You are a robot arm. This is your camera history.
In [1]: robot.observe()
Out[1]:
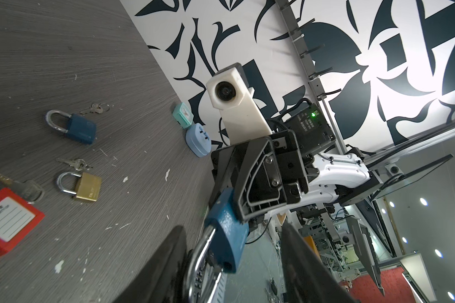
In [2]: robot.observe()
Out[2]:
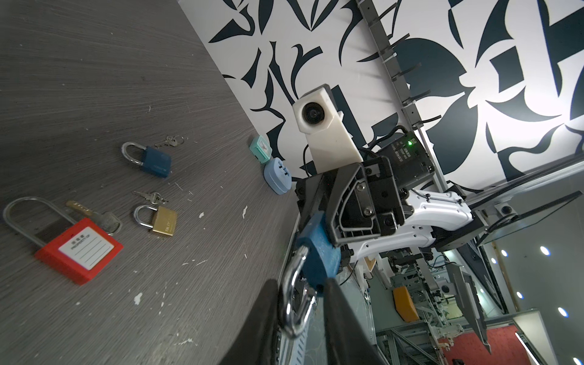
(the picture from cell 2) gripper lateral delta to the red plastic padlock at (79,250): Left by 20.4 cm
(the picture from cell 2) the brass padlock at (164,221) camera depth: 28.0 cm
